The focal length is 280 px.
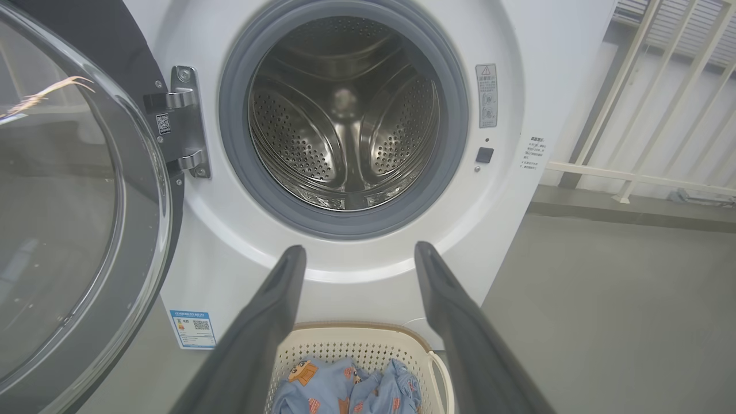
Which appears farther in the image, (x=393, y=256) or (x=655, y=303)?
(x=655, y=303)

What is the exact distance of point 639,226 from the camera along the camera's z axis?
1418mm

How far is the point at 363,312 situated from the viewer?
0.535 meters

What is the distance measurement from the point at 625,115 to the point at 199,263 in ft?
6.236

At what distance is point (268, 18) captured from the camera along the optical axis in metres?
0.310

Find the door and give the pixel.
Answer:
[62, 201]

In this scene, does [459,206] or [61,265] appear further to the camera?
[459,206]

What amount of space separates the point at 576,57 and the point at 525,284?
0.751 meters

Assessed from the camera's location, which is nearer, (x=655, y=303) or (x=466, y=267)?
(x=466, y=267)

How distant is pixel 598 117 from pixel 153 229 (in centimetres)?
181.8

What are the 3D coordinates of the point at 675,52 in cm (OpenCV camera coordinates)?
(138.7, -77.1, 118.8)

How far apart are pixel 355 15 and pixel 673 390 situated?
3.376 ft

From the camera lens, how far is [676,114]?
4.344 feet

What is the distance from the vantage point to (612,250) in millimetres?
1174

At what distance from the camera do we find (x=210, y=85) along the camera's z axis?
0.341 metres

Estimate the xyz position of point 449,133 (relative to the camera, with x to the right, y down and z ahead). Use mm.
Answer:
(112, -124, 400)

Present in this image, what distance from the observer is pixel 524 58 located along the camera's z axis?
34.1 centimetres

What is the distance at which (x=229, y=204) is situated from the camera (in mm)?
420
